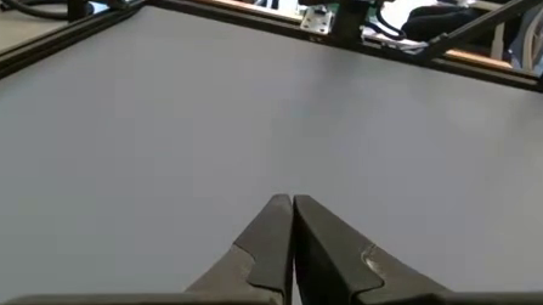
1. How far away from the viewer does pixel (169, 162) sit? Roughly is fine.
about 36 cm
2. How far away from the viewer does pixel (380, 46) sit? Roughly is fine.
about 72 cm
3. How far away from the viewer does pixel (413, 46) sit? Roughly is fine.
about 72 cm
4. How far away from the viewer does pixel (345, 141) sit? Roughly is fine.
about 46 cm
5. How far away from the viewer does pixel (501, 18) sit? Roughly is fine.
about 64 cm
